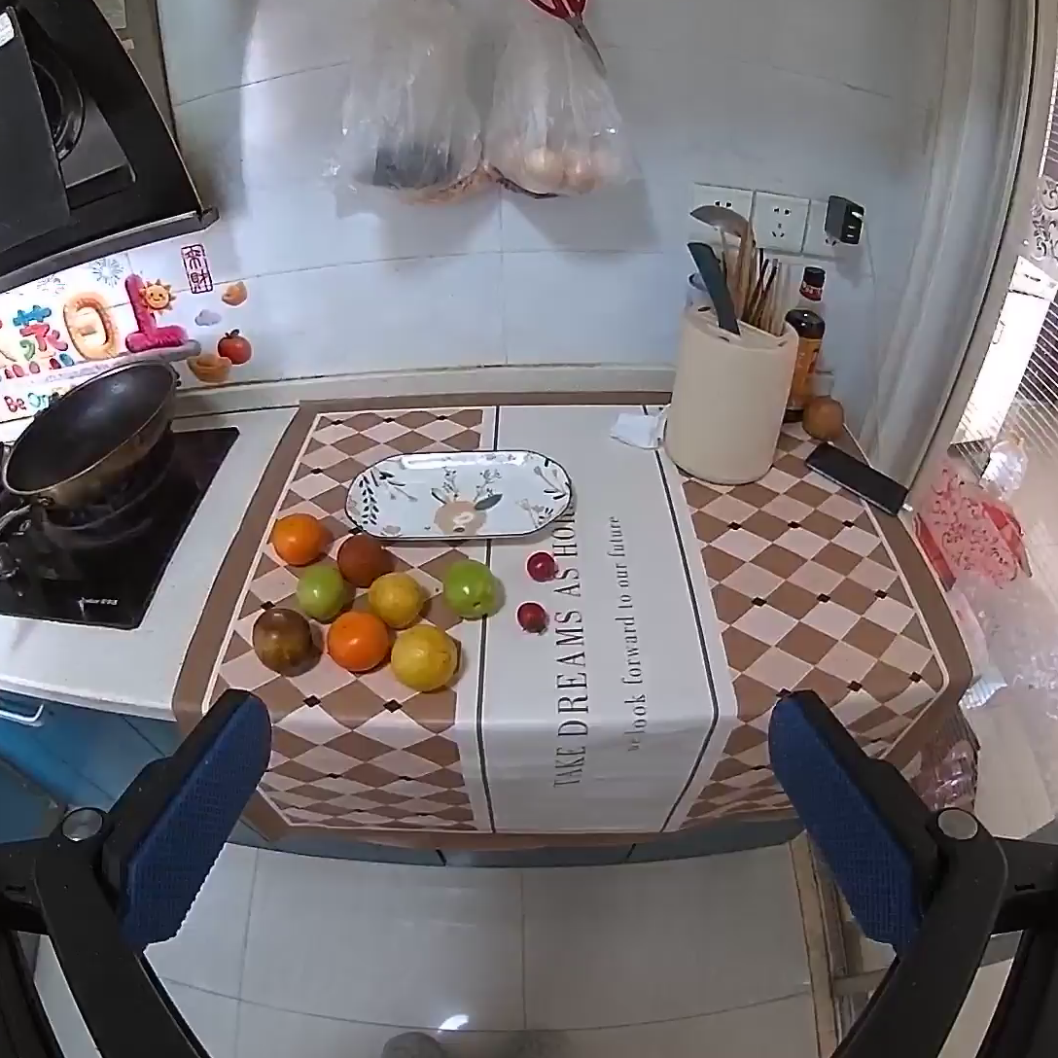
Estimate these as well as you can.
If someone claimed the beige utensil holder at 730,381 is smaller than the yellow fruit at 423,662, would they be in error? Yes
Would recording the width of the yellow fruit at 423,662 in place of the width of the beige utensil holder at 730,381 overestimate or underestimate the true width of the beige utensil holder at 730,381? Underestimate
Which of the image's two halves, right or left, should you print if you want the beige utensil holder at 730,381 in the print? Right
